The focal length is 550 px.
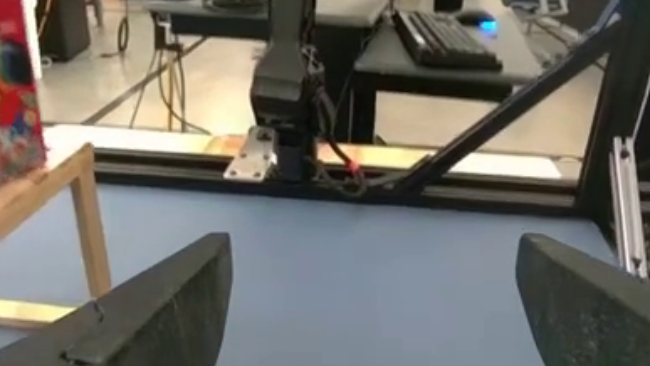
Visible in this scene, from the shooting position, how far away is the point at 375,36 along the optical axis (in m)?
1.209

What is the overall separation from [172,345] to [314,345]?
0.385 m

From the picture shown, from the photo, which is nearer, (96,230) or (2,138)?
(2,138)

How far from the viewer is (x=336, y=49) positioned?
1.019m

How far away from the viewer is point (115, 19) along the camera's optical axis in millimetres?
5069

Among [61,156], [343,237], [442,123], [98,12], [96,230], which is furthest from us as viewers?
[98,12]

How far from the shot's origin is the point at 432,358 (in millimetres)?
438

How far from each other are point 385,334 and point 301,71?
0.954ft

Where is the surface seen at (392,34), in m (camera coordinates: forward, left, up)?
(1.218, -0.151, 0.336)

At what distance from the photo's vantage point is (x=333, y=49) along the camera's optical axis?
1019 millimetres

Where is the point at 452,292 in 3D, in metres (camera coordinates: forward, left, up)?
(0.512, -0.119, -0.103)

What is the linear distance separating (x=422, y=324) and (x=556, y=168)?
0.398m

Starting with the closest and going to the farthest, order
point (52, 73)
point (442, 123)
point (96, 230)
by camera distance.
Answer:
1. point (96, 230)
2. point (442, 123)
3. point (52, 73)

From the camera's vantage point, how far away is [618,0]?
1.754ft

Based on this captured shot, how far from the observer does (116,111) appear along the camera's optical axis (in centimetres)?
317.2

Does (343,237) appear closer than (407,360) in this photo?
No

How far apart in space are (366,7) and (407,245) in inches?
26.45

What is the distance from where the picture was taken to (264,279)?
0.521 meters

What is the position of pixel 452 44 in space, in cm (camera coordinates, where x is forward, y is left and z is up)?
(102.0, -24.1, 26.3)

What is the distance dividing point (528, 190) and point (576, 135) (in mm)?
2579

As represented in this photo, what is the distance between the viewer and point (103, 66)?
13.013 ft

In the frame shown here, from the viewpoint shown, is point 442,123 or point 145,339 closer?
point 145,339

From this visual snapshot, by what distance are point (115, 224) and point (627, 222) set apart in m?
0.547
